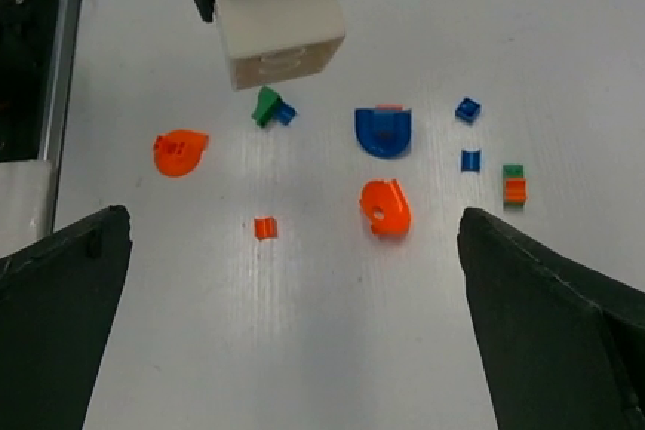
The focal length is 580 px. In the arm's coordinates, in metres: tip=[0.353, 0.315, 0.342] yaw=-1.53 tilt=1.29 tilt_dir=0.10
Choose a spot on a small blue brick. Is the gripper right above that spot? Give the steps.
Small blue brick: pixel (467, 110)
Where the gripper would land: (384, 340)
Offset right in the picture ≈ 0.079 m
Offset up in the picture ≈ 0.185 m
Picture right, in the arm's axes = (cos(yaw), sin(yaw)) = (cos(-1.53), sin(-1.53)) = (0.041, -0.999)
Picture up, in the arm's axes = (-sin(yaw), cos(yaw)) = (0.999, 0.041)
Move = offset right * picture right + offset up * picture up = 0.079 * (0.041, -0.999) + 0.185 * (0.999, 0.041) = (0.188, -0.071) m
New position = tip + move = (0.353, 0.315) + (0.188, -0.071) = (0.541, 0.244) m
Distance to move = sqrt(0.188^2 + (-0.071)^2) = 0.201 m
Lined up (within 0.02 m)? 0.201 >= 0.02, so no
